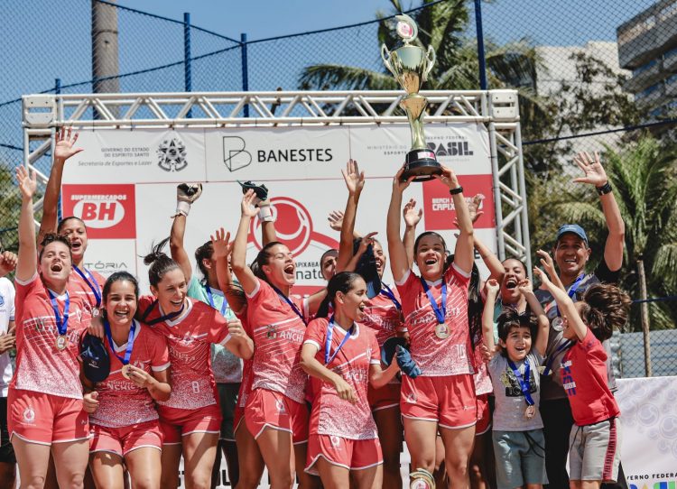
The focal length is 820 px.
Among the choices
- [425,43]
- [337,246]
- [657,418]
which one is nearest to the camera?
[657,418]

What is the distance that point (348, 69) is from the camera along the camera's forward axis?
17.8 m

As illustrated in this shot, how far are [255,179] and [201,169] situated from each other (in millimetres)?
559

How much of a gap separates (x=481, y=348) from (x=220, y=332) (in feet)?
5.56

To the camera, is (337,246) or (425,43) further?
(425,43)

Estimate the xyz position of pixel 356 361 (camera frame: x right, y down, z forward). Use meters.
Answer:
(0.11, 0.71, 4.98)

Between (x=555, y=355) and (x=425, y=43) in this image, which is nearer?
(x=555, y=355)

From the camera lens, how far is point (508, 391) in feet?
17.3

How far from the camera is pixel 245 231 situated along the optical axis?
200 inches

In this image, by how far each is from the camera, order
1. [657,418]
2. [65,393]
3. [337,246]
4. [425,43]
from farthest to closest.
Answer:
1. [425,43]
2. [337,246]
3. [657,418]
4. [65,393]

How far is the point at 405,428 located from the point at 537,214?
15.4 metres

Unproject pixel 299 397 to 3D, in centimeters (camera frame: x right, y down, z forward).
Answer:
(-24, 95, 507)

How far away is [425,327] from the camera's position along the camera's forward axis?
5164 millimetres

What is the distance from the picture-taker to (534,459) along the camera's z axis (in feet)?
17.1

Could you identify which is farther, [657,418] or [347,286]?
[657,418]

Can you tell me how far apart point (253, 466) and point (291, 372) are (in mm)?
637

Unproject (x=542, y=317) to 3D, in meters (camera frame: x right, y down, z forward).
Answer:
(1.34, 0.47, 5.34)

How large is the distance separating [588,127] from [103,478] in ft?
67.0

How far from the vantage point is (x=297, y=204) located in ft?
27.7

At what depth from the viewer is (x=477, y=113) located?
8695 mm

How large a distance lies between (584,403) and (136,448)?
2.65 metres

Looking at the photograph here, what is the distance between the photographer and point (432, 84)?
59.8ft

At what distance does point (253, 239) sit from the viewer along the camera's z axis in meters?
8.32
